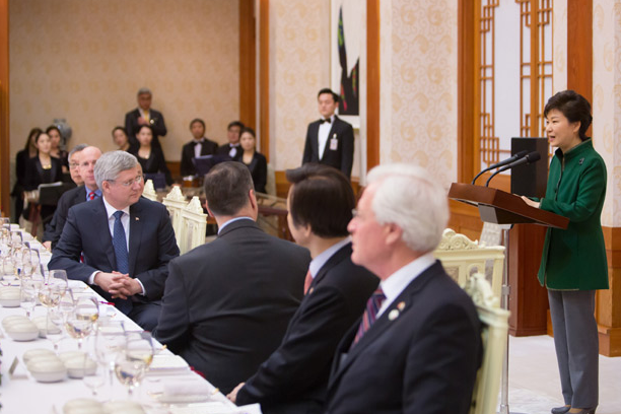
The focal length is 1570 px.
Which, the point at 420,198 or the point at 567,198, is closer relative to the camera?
the point at 420,198

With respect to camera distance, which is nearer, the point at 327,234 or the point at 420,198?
the point at 420,198

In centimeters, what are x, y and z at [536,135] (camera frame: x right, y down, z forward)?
(169, -54, 1173)

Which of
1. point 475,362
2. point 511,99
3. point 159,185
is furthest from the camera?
point 159,185

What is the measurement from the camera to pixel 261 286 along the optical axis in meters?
5.30

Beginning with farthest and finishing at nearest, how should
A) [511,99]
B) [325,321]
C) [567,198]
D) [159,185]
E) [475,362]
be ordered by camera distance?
[159,185]
[511,99]
[567,198]
[325,321]
[475,362]

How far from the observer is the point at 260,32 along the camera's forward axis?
74.6 ft

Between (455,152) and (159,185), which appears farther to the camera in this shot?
(159,185)

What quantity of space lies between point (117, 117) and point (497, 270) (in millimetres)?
19976

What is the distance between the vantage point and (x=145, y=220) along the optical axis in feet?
26.8

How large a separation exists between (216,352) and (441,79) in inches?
355

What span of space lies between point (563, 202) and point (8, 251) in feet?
9.68

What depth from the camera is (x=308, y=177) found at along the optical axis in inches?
186

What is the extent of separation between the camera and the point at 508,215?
7.48m

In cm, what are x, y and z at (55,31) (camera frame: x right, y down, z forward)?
(-414, -284, 2552)

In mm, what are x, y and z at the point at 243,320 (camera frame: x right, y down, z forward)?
(-227, 381, 5287)

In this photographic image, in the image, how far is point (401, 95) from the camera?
1393 cm

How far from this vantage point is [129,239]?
8124 millimetres

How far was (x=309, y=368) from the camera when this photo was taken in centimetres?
461

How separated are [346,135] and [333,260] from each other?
1094 cm

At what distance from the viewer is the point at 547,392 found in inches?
352

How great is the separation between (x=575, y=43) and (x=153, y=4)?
54.9ft

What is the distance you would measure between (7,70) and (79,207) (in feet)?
37.7
